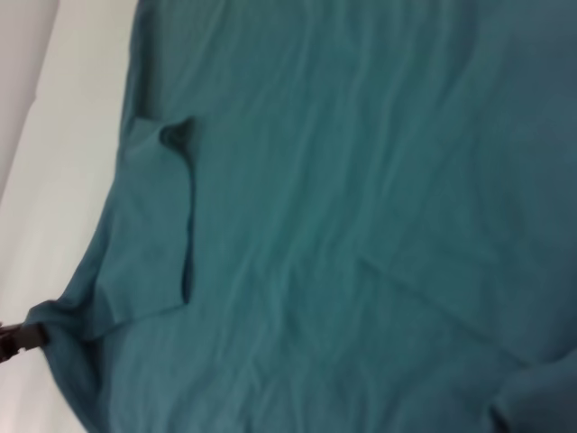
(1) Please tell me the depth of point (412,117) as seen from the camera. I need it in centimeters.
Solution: 28.4 cm
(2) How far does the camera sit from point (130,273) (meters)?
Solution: 0.444 m
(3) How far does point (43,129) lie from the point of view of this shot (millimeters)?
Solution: 781 mm
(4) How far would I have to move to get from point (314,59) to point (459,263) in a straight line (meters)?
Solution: 0.183 m
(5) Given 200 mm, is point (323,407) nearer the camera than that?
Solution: no
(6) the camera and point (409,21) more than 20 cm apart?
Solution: yes
